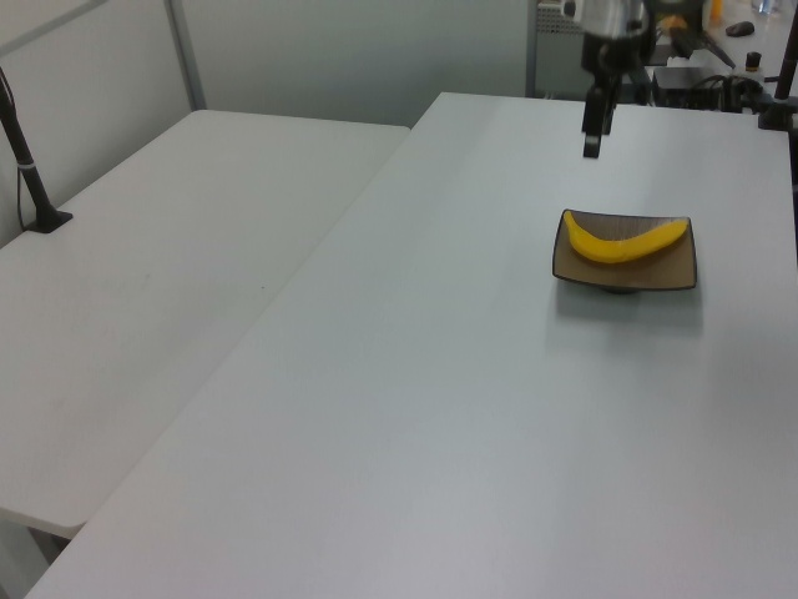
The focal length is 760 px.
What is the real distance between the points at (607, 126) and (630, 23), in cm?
19.2
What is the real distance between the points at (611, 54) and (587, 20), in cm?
5.4
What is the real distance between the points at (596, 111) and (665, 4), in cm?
18.3
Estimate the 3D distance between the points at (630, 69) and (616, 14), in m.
0.08
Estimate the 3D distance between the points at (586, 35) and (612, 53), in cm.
5.3
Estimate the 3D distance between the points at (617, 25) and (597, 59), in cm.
5.2
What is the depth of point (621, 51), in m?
1.01
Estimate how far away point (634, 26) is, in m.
0.98
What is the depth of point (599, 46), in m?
1.01
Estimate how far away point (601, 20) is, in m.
0.99
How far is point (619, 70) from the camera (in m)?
1.02
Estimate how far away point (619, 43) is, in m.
1.01
